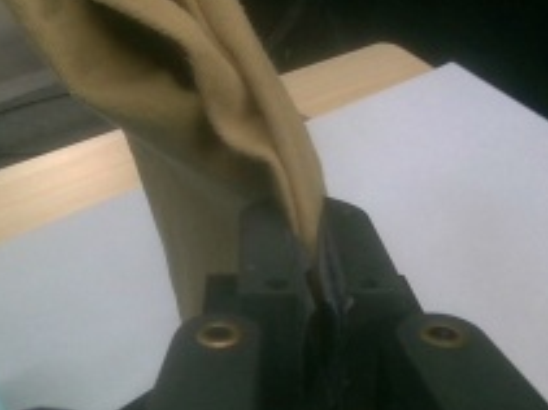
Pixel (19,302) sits 0.384 m from the camera.
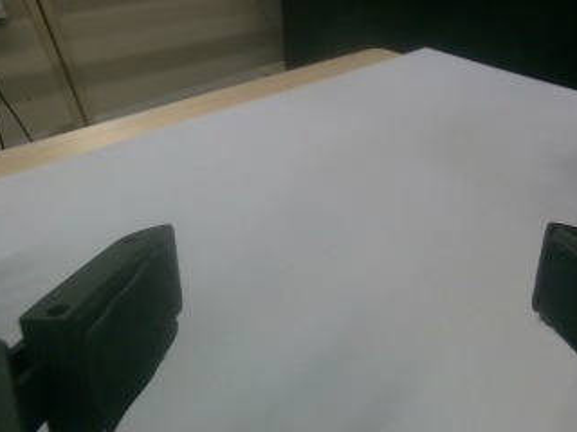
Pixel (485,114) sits 0.424 m from the camera.
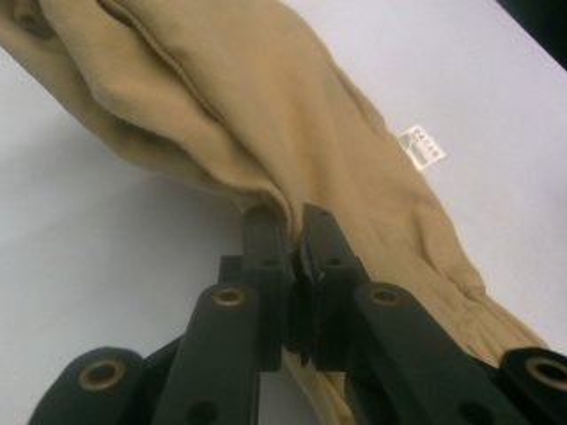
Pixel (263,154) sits 0.092 m from the camera.
